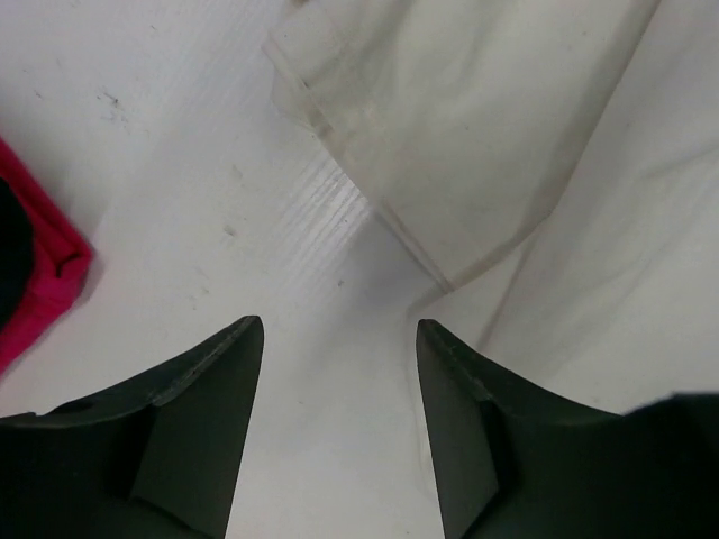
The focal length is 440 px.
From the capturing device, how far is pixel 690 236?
18.2 cm

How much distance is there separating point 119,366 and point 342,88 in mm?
206

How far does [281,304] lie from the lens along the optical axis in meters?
0.229

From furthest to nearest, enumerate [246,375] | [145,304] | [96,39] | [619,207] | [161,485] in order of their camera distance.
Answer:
[145,304] > [96,39] > [619,207] > [246,375] > [161,485]

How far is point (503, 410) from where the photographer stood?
0.073 metres

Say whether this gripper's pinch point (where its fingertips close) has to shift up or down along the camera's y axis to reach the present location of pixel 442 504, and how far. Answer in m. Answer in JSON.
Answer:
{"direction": "down", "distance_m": 0.043}

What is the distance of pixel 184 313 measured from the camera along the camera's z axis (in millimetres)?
243

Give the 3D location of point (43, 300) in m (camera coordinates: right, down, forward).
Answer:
(-0.166, 0.013, 0.231)

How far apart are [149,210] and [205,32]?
0.092 m

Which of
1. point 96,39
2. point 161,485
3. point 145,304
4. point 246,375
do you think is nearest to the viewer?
point 161,485

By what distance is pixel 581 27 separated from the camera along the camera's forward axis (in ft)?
0.553

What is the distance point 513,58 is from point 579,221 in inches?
2.89

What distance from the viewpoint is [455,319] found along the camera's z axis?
0.213 meters

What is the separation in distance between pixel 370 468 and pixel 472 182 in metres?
0.166

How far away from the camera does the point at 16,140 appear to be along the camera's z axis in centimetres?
23.3

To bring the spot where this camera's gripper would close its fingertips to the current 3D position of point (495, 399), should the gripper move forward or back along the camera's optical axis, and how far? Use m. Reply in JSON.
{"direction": "back", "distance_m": 0.069}

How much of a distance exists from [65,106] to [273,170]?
11.6 centimetres

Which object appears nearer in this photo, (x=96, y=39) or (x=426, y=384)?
(x=426, y=384)

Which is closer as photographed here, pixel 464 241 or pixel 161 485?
pixel 161 485

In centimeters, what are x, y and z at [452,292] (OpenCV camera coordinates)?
(4.6, 0.8, 20.9)

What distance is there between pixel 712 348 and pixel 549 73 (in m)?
0.141

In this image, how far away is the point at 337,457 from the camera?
25.0 centimetres

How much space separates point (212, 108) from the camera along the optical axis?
207 mm

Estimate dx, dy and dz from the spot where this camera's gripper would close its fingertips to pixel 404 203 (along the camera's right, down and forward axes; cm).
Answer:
(2.8, -5.0, 5.2)

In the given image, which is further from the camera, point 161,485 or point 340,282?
point 340,282

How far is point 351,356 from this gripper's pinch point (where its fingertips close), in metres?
0.084

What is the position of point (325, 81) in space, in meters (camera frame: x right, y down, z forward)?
(-0.013, -0.086, 0.193)
